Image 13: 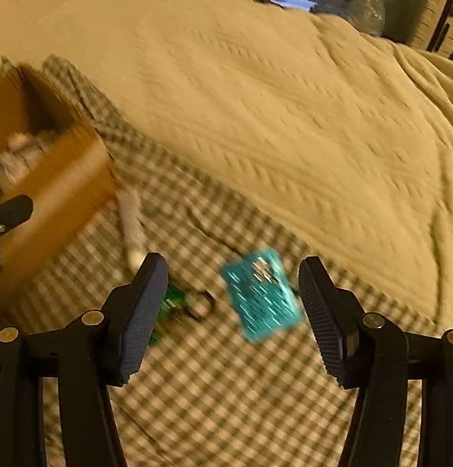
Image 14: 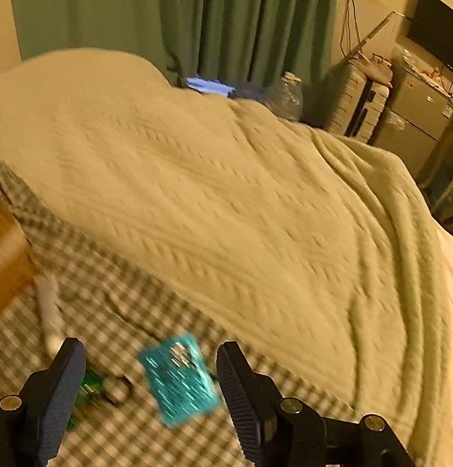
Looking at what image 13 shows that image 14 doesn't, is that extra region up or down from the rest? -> down
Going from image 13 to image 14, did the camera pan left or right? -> right
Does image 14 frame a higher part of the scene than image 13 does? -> yes
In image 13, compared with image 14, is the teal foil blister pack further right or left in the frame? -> right
